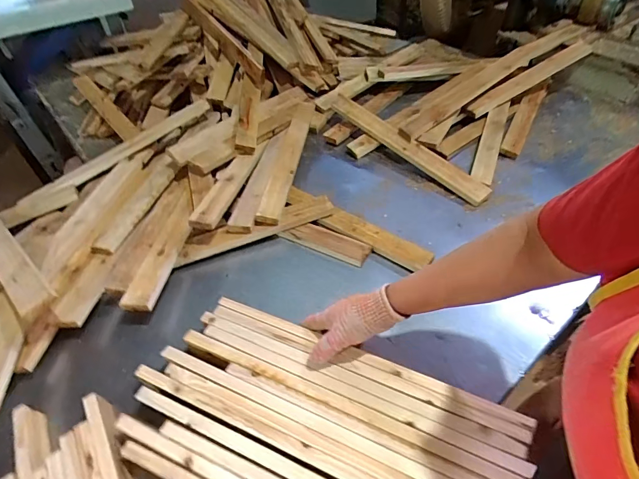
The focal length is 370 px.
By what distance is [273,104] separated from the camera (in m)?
1.143

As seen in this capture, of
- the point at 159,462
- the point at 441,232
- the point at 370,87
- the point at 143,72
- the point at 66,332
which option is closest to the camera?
the point at 159,462

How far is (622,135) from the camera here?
100.0 cm

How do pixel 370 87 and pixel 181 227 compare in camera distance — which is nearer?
pixel 181 227

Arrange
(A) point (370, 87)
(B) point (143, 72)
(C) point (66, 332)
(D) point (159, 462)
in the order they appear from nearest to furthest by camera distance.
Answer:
(D) point (159, 462), (C) point (66, 332), (B) point (143, 72), (A) point (370, 87)

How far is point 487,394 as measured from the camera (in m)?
0.559

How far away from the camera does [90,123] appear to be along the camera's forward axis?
4.004ft

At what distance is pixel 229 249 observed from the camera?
0.785 m

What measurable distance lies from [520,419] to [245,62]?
1147 millimetres

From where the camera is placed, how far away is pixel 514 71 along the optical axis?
1107 mm

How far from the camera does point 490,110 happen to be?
3.484 feet

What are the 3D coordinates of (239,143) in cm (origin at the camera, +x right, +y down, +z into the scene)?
(-20.1, -24.3, 94.6)

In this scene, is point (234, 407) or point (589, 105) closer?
point (234, 407)

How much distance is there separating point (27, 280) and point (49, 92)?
114.2 centimetres

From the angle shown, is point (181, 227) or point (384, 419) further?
point (181, 227)

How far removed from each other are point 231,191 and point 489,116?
2.520 ft

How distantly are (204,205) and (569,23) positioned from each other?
55.17 inches

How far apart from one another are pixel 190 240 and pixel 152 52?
766 millimetres

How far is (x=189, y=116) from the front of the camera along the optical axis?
42.20 inches

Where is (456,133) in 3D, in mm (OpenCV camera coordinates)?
(378, -294, 1008)

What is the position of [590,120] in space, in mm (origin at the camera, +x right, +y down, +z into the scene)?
(824, -361, 1094)

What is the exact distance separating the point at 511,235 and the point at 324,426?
1.122 ft

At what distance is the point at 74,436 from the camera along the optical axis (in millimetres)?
510
